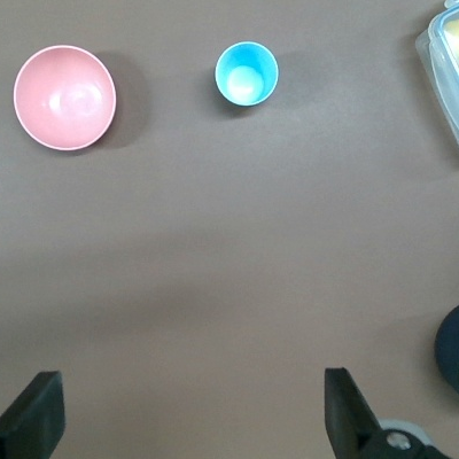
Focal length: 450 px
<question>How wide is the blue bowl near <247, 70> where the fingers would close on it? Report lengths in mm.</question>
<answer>81mm.</answer>
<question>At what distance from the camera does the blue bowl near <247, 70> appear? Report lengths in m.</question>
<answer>0.604m.</answer>
